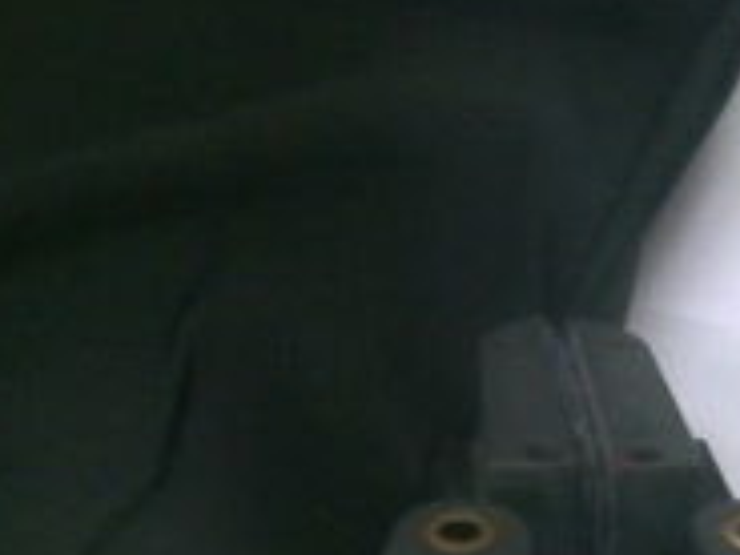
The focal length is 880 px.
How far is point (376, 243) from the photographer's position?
14.3 cm

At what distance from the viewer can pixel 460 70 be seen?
0.520 feet

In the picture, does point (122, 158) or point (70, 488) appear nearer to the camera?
point (70, 488)

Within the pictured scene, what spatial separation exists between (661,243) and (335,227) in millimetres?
53

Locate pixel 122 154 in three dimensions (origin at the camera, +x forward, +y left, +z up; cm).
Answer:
(16.3, 4.3, 2.1)

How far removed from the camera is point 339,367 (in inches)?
5.05

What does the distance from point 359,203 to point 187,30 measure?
2.13 inches

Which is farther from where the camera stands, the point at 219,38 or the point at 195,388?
the point at 219,38

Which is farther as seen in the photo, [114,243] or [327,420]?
[114,243]

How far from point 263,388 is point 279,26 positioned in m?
0.076

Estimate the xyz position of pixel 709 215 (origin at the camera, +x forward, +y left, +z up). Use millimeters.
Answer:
(135, -54, 10)

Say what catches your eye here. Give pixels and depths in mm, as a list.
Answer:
- shorts (30, 259): 155 mm

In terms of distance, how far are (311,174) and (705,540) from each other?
0.340ft

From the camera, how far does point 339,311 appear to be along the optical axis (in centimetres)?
13.6

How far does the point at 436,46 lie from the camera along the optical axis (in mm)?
163

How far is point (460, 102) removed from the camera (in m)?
0.154

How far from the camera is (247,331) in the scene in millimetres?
137

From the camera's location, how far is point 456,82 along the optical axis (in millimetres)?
157
